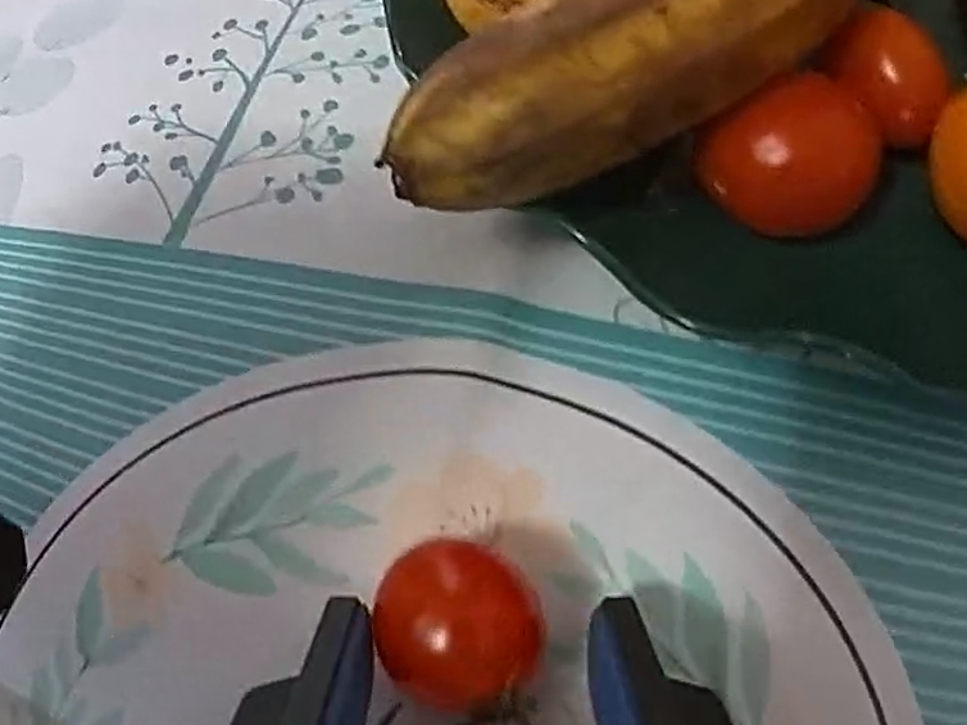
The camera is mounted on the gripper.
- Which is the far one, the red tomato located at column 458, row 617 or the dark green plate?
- the dark green plate
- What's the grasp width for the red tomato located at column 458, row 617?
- 0.026 m
